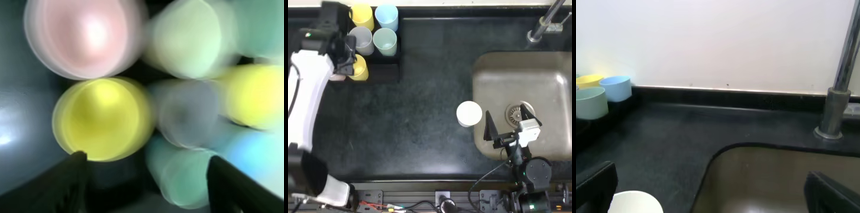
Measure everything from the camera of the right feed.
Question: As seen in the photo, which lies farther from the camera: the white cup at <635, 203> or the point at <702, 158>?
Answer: The point at <702, 158>.

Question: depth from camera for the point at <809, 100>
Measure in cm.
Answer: 47.6 centimetres.

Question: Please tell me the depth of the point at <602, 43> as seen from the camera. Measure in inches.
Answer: 20.6 inches.

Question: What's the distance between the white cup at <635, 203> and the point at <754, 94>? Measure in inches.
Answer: 14.7 inches.

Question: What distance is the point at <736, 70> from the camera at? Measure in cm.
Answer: 48.8 centimetres.

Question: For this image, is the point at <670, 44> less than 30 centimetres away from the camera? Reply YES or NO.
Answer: NO.

